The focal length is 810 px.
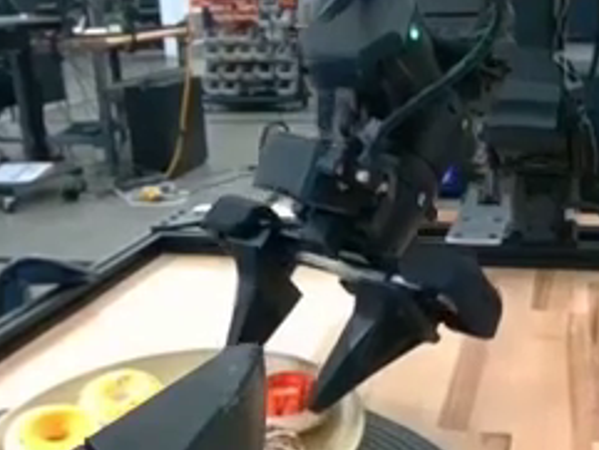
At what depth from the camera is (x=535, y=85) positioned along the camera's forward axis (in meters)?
0.645

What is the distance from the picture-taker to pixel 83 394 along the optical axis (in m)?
0.482

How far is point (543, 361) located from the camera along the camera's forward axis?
524mm

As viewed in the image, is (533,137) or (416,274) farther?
(533,137)

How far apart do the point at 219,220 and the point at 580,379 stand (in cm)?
24.8

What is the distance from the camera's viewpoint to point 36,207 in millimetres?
4152

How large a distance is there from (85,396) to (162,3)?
15.400 feet

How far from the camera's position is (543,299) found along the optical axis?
632 mm

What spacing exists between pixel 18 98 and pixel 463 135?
13.308ft

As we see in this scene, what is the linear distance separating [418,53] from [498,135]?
272 millimetres

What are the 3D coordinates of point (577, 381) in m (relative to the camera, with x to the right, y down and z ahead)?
(0.177, 0.099, 0.493)

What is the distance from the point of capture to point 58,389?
48.8 cm

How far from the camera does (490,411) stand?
0.467 meters

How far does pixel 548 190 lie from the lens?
0.696 metres

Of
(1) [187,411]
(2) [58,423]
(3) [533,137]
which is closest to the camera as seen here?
(1) [187,411]

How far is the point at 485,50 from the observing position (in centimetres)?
44.8

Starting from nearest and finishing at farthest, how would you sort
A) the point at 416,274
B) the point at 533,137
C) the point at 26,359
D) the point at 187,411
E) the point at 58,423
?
the point at 187,411 → the point at 416,274 → the point at 58,423 → the point at 26,359 → the point at 533,137

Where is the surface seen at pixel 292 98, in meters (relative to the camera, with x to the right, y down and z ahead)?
(-0.031, -0.727, 4.687)

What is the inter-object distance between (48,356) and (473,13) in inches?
15.04

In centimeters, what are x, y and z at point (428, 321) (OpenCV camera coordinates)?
(7.0, 5.2, 42.9)

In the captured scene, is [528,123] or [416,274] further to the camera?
[528,123]

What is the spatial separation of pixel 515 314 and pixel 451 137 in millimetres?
198

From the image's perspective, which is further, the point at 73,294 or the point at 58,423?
the point at 73,294
